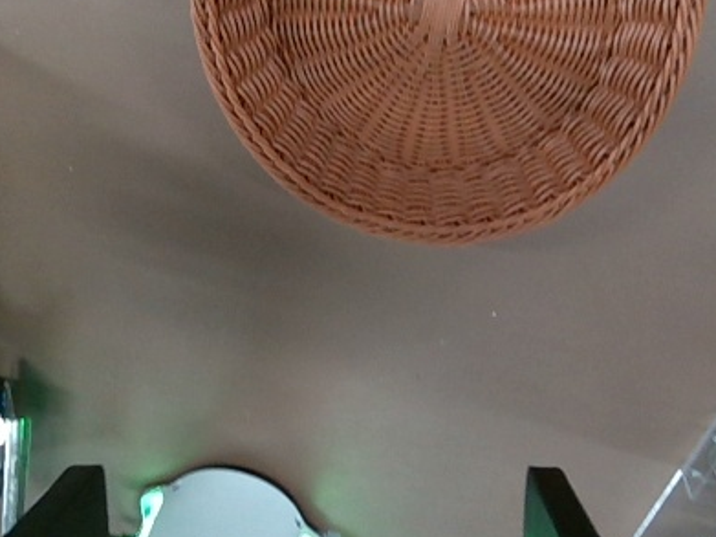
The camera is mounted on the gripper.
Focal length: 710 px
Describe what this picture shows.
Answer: A round, woven, reddish-brown basket lies on a plain greyish-brown surface, with dark gripper fingers, a pale rounded part and a clear plastic-looking edge along the bottom of the view.
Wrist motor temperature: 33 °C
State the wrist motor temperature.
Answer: 33 °C
What is the distance between the camera and the spot at pixel 209,222?
Answer: Around 55.8 cm.
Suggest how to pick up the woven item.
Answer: Grip its braided rim gently.
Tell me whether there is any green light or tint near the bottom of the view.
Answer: Yes, there is a green glow near the bottom.
Check which of the spot at pixel 530,323 and the basket at 447,0 is farther from the camera.
Answer: The spot at pixel 530,323.
